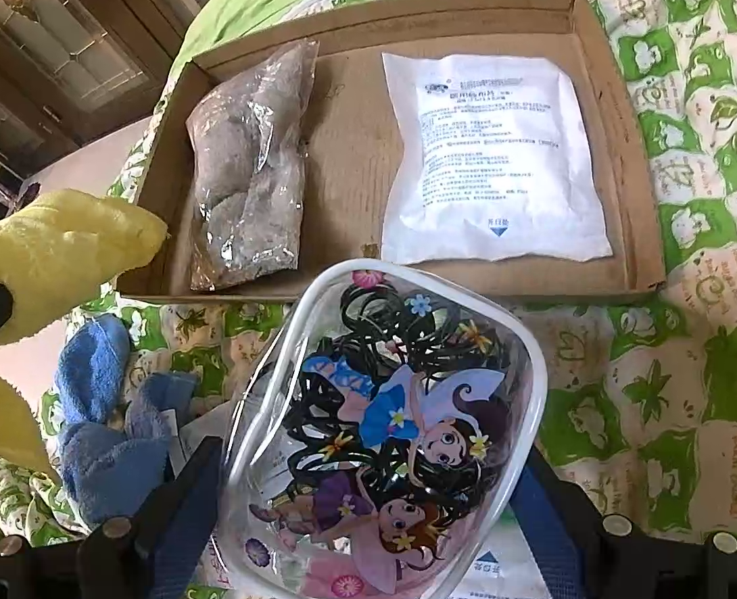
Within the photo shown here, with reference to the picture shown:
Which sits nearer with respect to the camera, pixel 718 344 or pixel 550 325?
pixel 718 344

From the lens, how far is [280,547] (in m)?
0.090

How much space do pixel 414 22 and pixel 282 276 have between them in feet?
0.645

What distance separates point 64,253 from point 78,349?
117mm

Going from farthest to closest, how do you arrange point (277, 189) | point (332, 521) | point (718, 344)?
point (277, 189) > point (718, 344) > point (332, 521)

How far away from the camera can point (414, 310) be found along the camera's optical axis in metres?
0.105

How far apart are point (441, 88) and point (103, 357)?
0.275m

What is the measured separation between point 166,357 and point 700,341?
0.287 meters

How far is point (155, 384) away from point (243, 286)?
0.257 ft

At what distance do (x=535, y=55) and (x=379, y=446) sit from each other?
25.6 centimetres

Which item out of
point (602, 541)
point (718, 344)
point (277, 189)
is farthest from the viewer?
point (277, 189)

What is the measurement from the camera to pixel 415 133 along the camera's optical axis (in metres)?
0.215

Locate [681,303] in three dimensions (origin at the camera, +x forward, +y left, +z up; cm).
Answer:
(13.8, -13.1, 0.0)

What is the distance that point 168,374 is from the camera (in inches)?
8.92

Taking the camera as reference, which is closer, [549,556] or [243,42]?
[549,556]

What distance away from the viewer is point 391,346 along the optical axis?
0.335ft

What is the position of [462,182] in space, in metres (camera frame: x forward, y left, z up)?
(0.199, -0.047, 0.059)

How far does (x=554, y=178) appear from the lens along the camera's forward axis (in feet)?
0.625

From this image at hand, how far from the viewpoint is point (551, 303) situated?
18.5cm

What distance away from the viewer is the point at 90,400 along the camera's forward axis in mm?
222

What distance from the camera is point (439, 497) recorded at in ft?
0.299

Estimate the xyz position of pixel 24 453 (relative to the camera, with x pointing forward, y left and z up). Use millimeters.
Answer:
(140, 170, -72)

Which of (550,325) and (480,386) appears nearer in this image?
(480,386)
